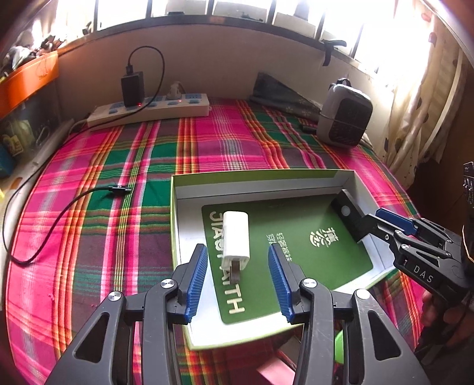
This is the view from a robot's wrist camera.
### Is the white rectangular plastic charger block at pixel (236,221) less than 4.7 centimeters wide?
yes

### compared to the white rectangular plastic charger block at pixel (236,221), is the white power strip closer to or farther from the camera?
farther

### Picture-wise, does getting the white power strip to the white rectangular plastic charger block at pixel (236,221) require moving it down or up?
down

